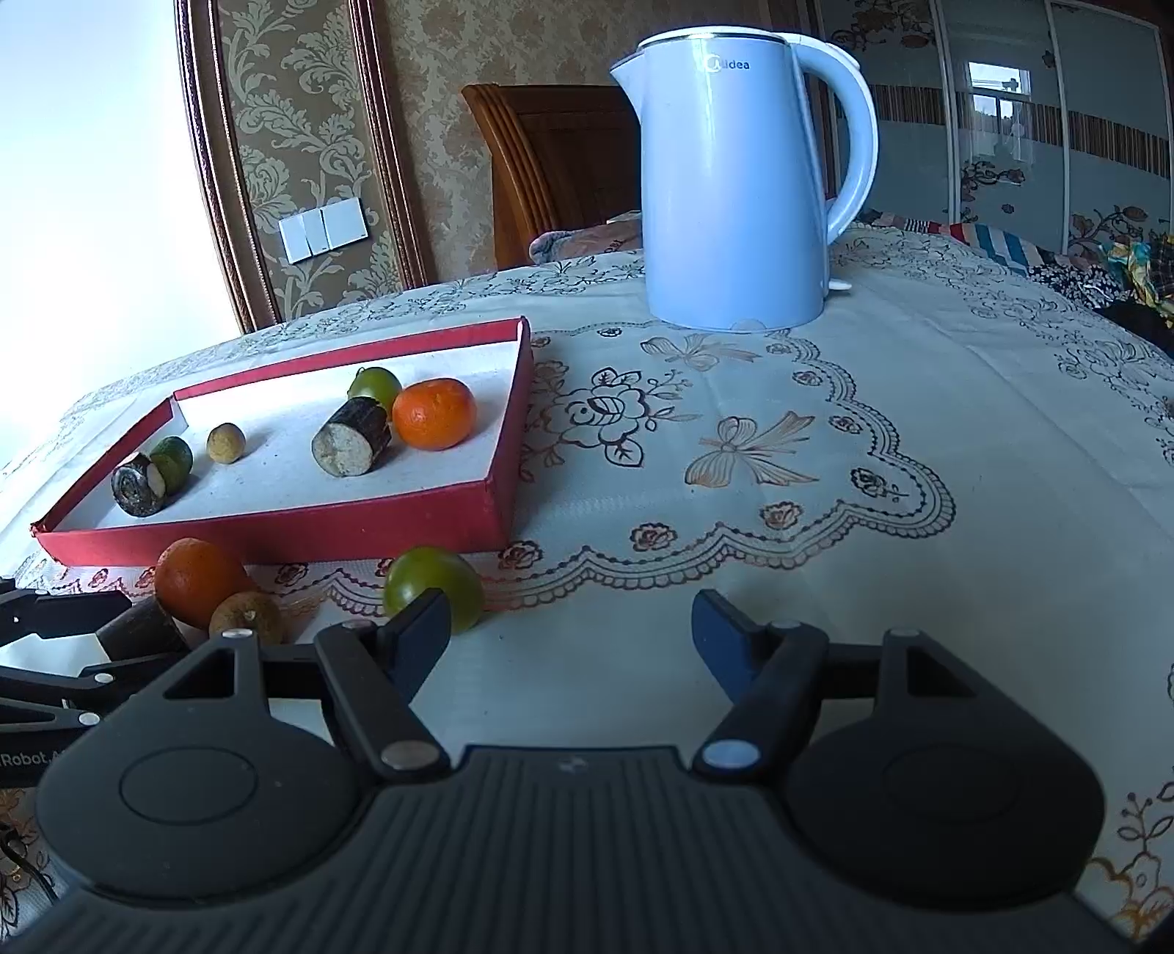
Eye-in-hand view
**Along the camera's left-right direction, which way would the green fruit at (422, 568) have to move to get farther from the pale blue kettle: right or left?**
left

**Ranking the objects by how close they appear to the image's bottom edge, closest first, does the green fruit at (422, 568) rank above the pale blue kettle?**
yes

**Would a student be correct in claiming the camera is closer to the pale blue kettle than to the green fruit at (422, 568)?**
no

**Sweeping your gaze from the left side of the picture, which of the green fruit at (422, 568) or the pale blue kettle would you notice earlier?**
the green fruit

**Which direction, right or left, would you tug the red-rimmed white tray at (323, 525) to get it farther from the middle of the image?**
left

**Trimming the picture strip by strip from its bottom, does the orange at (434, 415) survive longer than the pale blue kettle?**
no

